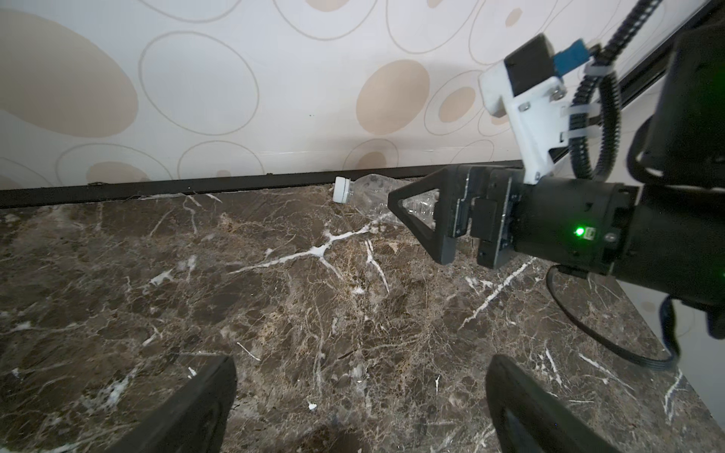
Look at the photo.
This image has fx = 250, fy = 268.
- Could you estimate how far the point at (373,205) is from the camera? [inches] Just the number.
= 14.5
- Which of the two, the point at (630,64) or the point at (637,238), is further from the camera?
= point at (630,64)
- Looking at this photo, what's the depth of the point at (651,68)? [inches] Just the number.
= 16.1
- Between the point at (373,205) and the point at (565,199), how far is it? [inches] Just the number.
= 9.3
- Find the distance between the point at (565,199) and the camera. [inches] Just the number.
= 6.3
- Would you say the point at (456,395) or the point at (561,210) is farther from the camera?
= point at (456,395)
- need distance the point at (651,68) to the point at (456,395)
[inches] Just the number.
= 22.2
